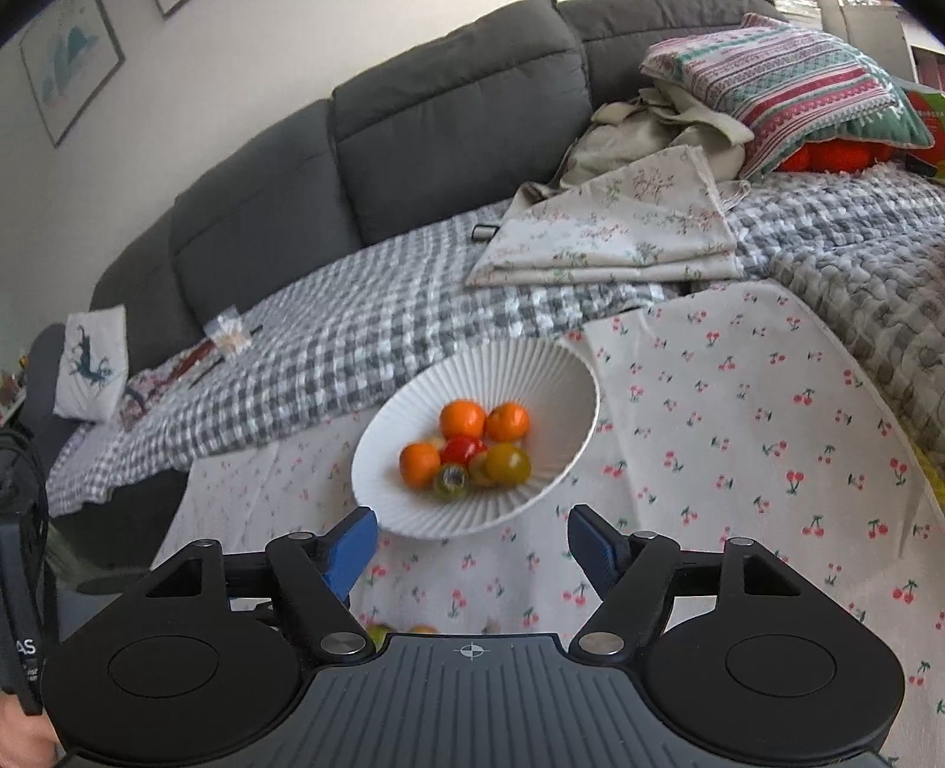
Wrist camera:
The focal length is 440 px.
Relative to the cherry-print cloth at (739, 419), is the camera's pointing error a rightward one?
no

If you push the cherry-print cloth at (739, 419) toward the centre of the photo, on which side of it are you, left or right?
right

